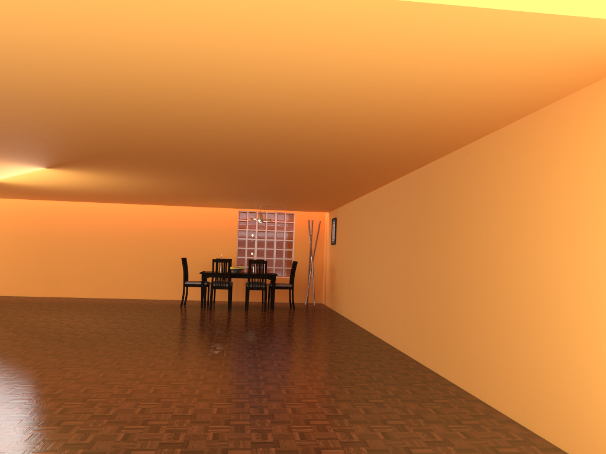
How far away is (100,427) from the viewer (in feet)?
8.55

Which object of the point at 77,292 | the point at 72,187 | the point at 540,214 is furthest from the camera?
the point at 77,292

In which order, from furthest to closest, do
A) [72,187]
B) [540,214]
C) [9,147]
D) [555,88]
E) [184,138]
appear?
[72,187] → [9,147] → [184,138] → [540,214] → [555,88]

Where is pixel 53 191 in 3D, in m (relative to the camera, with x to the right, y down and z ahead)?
(-3.64, -0.52, 7.65)

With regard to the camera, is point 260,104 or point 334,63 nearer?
point 334,63

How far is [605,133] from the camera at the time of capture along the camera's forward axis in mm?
2297

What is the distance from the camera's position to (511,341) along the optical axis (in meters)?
3.02

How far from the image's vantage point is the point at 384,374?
402 centimetres

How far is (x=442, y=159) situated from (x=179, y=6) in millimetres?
2870

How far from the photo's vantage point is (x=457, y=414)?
303cm

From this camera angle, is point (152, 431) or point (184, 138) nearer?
point (152, 431)

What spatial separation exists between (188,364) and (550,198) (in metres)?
2.90

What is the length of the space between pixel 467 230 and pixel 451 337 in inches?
32.2

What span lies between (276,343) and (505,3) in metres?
4.16

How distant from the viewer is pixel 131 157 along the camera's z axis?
15.4ft

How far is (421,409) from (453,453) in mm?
691

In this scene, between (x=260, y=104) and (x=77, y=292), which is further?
(x=77, y=292)

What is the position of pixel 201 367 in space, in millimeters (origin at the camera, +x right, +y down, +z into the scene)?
(-785, 1088, 4061)

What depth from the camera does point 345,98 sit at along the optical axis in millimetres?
2738

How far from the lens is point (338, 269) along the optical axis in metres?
8.51

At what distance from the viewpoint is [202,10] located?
5.91 ft

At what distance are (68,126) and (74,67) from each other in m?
1.28

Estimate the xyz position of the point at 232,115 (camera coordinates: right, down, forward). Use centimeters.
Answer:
(-42, -67, 315)
